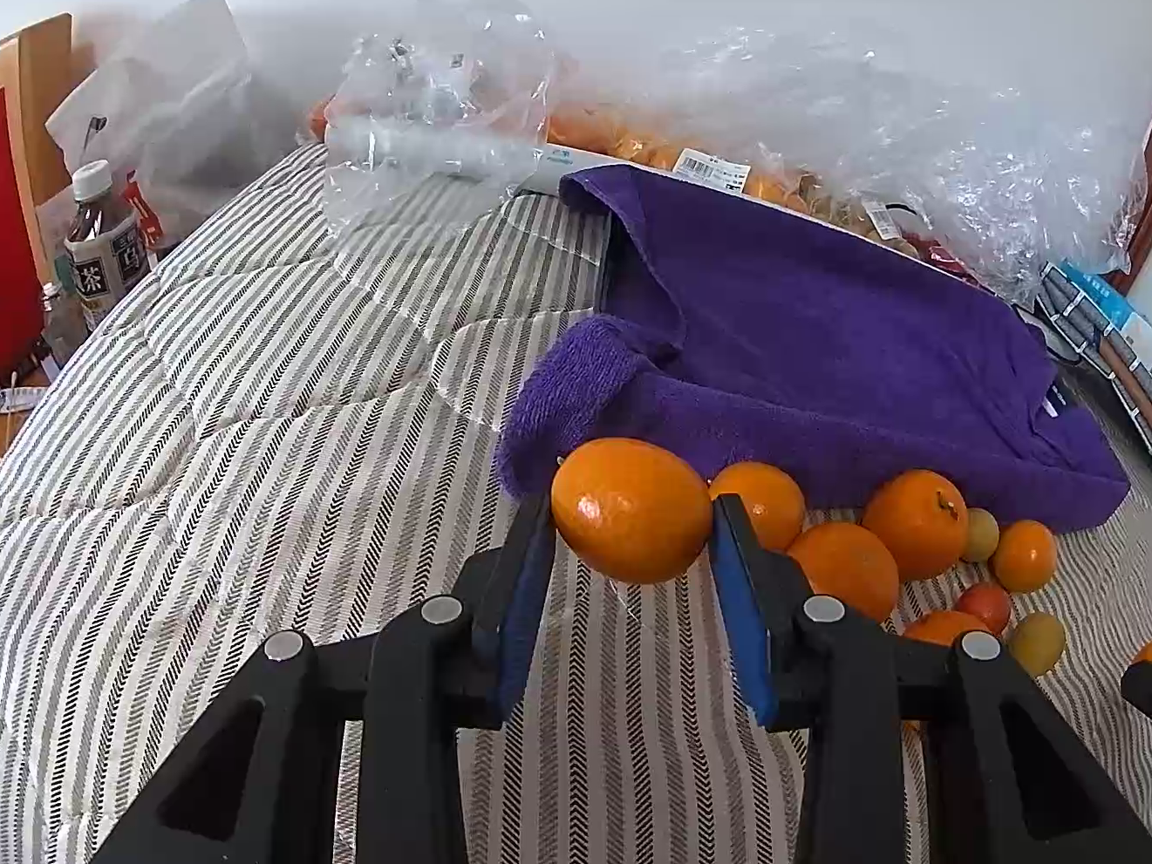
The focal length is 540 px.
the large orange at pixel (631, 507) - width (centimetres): 3.5
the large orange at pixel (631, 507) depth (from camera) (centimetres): 10.5
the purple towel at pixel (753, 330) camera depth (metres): 0.275
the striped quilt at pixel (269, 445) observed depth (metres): 0.153
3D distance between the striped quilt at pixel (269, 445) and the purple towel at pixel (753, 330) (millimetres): 229
